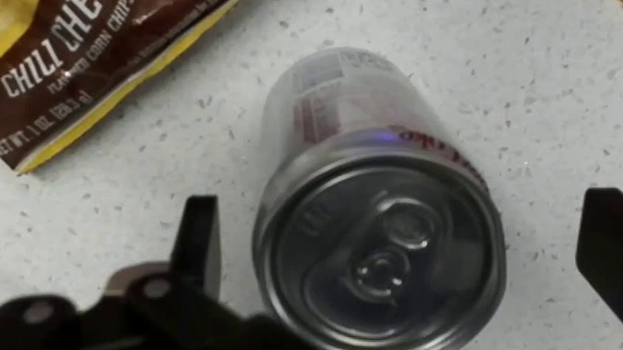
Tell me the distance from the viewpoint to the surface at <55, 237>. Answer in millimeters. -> 242
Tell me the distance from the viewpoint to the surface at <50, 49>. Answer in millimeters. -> 200
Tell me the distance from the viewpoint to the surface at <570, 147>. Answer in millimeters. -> 241
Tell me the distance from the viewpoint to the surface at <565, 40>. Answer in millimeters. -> 227
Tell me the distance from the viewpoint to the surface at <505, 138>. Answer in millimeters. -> 238
